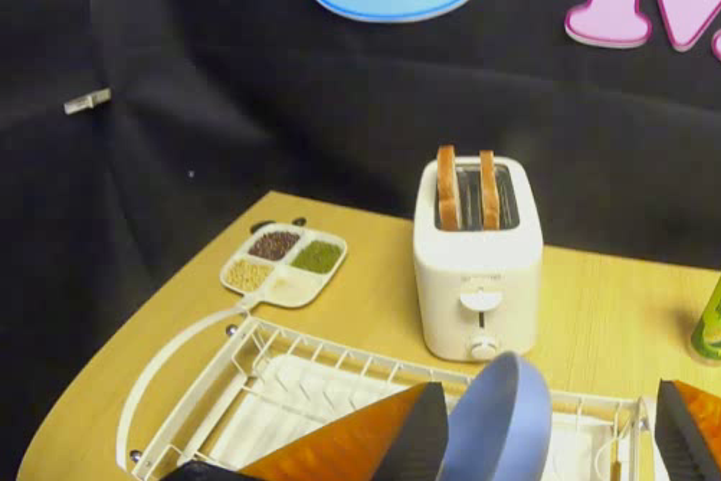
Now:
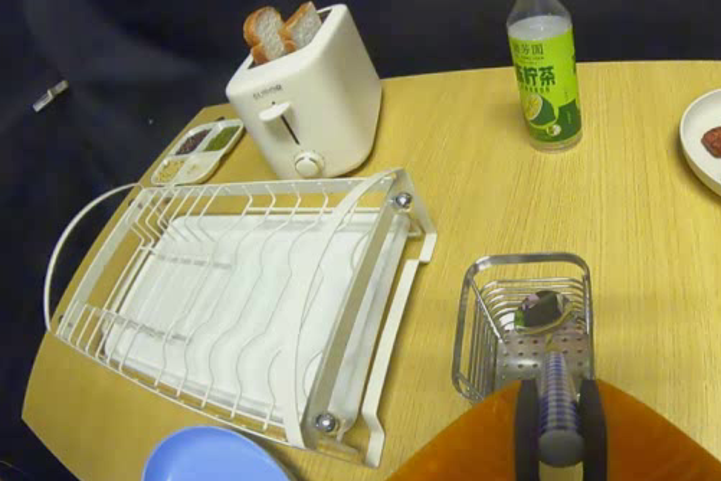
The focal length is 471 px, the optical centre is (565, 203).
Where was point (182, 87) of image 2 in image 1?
[242, 152]
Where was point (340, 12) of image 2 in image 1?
[519, 175]
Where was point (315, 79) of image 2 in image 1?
[533, 275]
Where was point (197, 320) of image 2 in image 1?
out of view
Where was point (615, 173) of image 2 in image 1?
out of view
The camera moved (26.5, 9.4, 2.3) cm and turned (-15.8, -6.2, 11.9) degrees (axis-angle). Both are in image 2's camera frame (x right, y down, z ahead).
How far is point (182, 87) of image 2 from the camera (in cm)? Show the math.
Same point in image 1: (242, 152)
Lens distortion: too large to triangulate
Depth by eye ≈ 70.3 cm
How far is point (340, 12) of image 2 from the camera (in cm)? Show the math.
Same point in image 1: (519, 175)
Lens distortion: too large to triangulate
Depth by eye ≈ 49.1 cm
